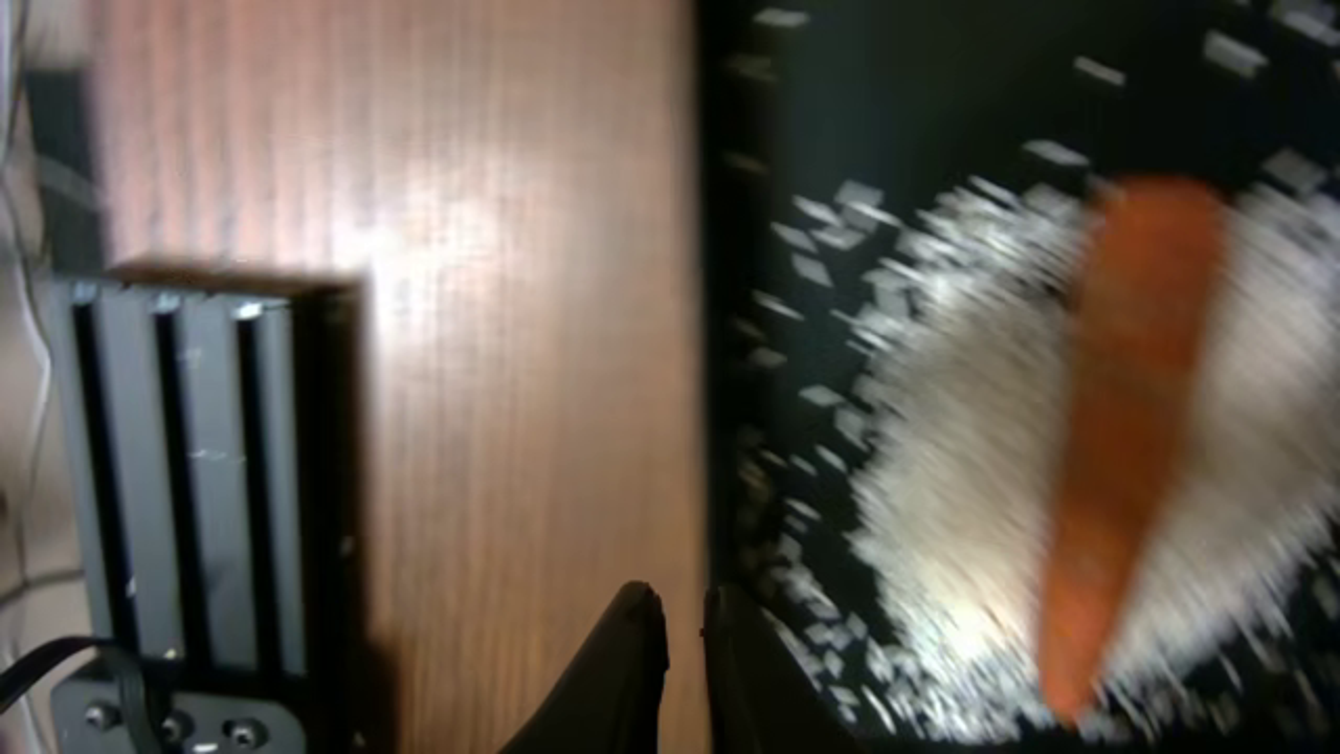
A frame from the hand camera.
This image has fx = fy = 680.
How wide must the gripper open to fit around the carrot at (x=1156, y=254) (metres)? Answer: about 0.029 metres
